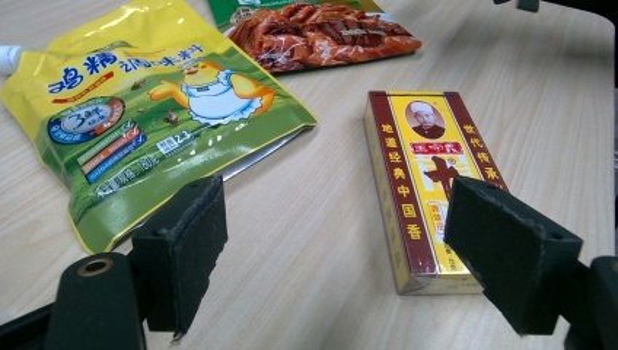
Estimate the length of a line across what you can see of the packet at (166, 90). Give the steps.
True size ≈ 14.3 cm
Endpoints: (45, 164), (236, 48)
Size in the image = sqrt((236 - 45)^2 + (164 - 48)^2) = 223 px
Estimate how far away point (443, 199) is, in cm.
14.9
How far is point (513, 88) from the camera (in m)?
0.247
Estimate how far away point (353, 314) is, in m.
0.139
